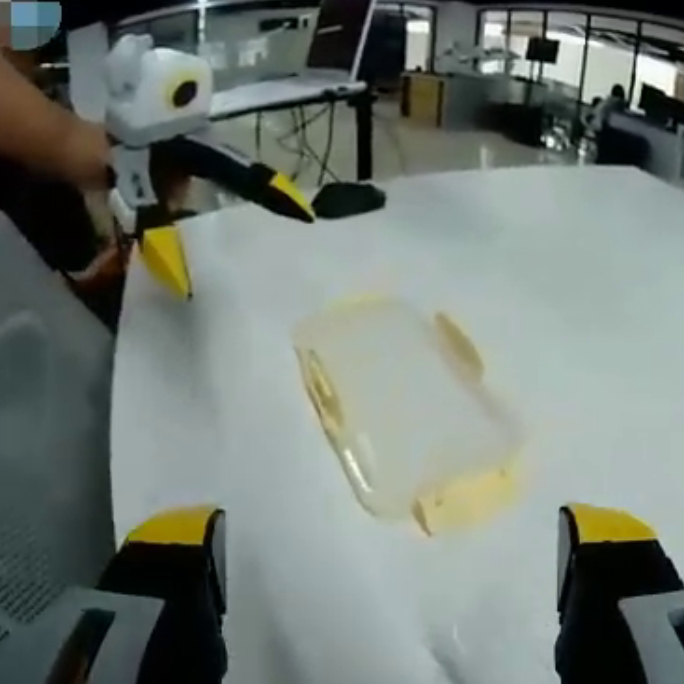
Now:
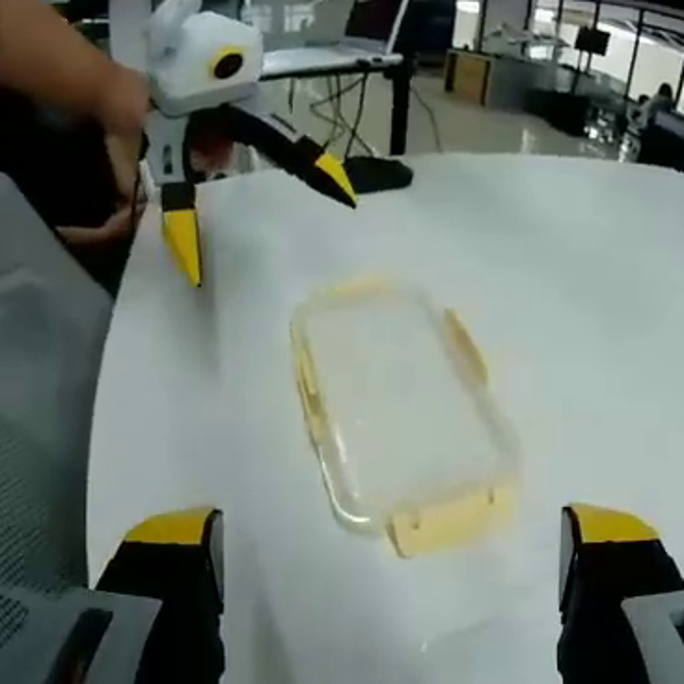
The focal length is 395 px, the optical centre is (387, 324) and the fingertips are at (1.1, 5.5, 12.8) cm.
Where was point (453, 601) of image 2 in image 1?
[475, 571]
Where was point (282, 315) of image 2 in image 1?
[285, 334]
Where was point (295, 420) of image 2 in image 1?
[309, 422]
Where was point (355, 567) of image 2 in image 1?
[379, 549]
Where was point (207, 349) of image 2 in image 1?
[216, 369]
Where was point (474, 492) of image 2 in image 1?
[487, 470]
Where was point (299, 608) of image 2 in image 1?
[314, 603]
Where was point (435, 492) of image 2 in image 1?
[451, 473]
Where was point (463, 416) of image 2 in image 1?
[465, 405]
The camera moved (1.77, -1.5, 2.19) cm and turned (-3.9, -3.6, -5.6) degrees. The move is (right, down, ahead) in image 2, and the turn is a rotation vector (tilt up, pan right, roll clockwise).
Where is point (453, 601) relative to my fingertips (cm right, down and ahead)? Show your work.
Same point in image 1: (475, 571)
Lens distortion: too large to triangulate
Depth by eye ≈ 15.5 cm
Right of the camera ≈ 3.2 cm
Down from the camera ≈ 13.4 cm
From the fingertips = (right, down, depth) − fingertips = (3.2, 13.4, 15.5) − (1.1, 5.5, 12.8) = (2.1, 7.9, 2.7) cm
Between the fingers? no
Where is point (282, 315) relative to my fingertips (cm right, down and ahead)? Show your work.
Same point in image 1: (285, 334)
Lens distortion: small
Corrected for the turn = (285, 334) rotated by (3.9, 3.6, 5.6) degrees = (312, 299)
Shift in x = 312 − 282 = 30 px
Pixels from centre = 312 − 387 = -75 px
Depth = (focal length × move right − pixels from centre × move ahead) ÷ shift = (395 × 1.77 − (-75) × 2.19) ÷ 30 = (699.15 − (-164.25)) ÷ 30 = 863.4 ÷ 30 = 28.8 cm
Right of the camera ≈ -7.9 cm
Down from the camera ≈ -0.7 cm
From the fingertips = (right, down, depth) − fingertips = (-7.9, -0.7, 28.8) − (1.1, 5.5, 12.8) = (-9.0, -6.2, 16.0) cm
Between the fingers? no
